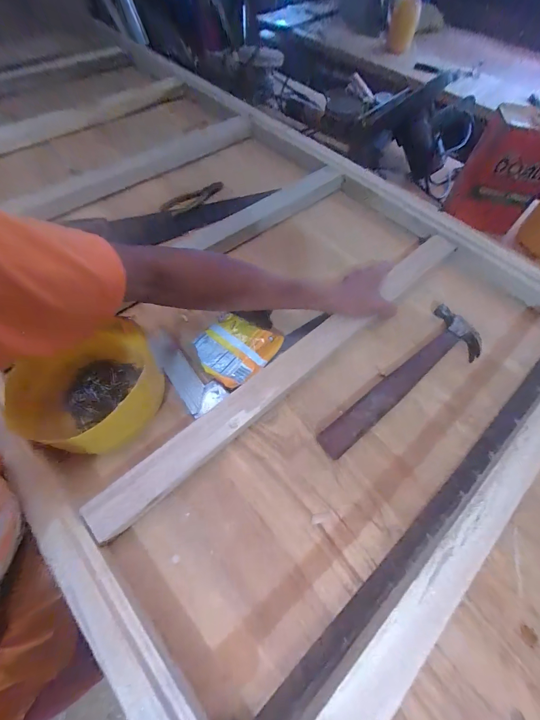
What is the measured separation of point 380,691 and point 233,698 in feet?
0.461

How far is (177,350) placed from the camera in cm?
48.5

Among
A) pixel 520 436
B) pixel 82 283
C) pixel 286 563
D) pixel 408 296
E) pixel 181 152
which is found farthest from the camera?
pixel 181 152

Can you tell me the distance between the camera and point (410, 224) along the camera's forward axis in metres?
0.627

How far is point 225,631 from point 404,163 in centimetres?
113.5

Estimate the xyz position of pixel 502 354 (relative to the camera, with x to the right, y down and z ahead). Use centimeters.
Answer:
(38.2, -0.9, 50.1)

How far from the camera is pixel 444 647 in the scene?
1.074 ft

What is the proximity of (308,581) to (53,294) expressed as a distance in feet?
1.274

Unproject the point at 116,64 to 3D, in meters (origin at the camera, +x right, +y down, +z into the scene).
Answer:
(-0.563, -1.083, 1.114)

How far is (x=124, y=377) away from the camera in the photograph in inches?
17.83

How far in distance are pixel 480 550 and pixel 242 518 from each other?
0.886ft

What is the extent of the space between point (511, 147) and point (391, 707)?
0.960m

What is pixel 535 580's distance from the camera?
357mm

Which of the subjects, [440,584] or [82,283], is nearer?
[82,283]

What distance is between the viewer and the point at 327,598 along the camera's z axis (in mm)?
339

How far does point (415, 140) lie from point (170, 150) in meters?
0.672

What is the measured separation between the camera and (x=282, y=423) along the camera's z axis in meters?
0.433

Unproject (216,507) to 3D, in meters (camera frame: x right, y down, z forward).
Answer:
(-0.068, 0.186, 0.383)

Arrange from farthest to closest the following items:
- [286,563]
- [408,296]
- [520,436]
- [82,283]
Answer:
[408,296] > [520,436] > [286,563] > [82,283]

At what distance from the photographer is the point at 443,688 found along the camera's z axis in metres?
0.312

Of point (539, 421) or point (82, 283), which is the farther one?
point (539, 421)

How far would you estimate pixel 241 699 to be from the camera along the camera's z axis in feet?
0.977

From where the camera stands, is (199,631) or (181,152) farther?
(181,152)
